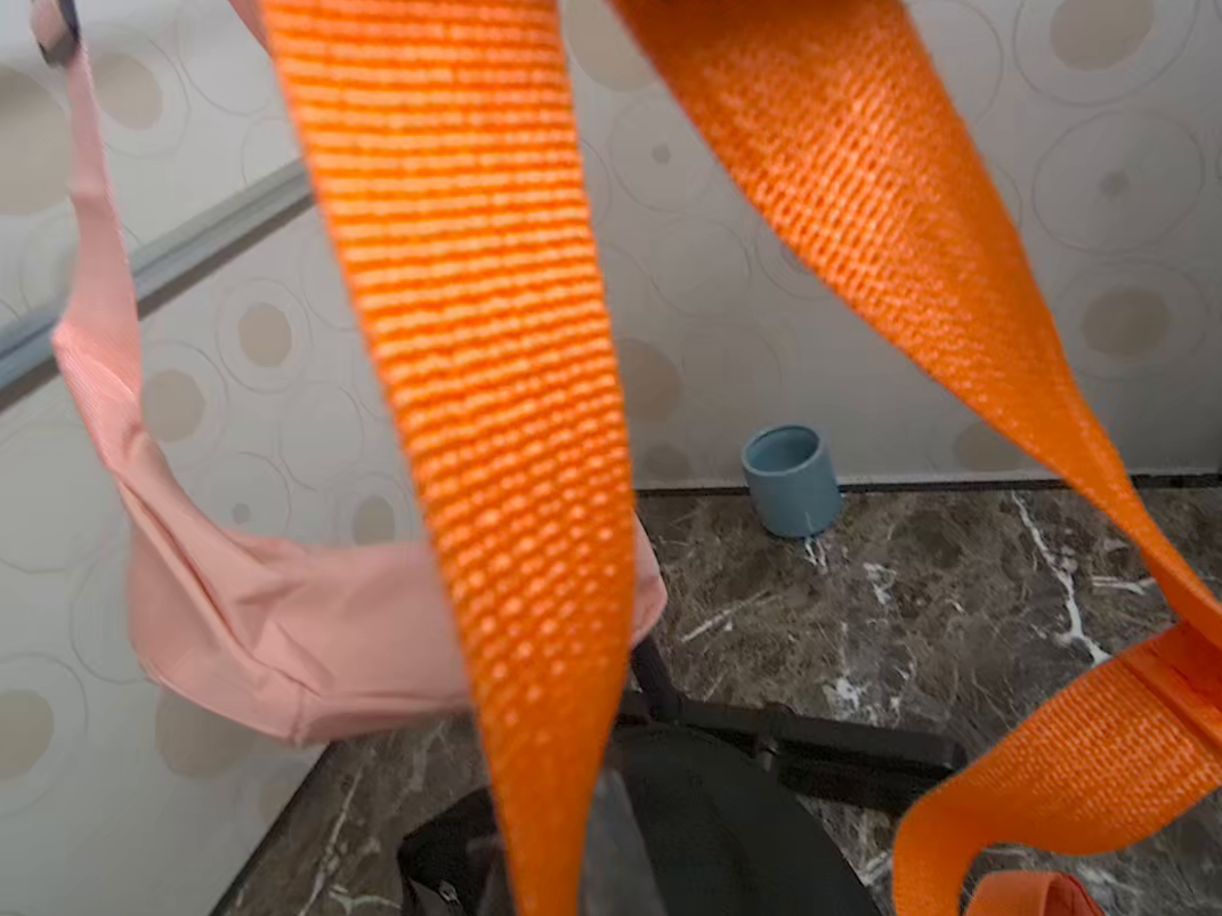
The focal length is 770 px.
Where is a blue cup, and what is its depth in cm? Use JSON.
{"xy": [791, 478], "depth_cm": 66.0}
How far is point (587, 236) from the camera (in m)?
0.072
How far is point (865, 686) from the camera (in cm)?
54.9
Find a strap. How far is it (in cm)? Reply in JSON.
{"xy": [463, 282], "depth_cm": 6.5}
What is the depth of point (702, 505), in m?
0.790
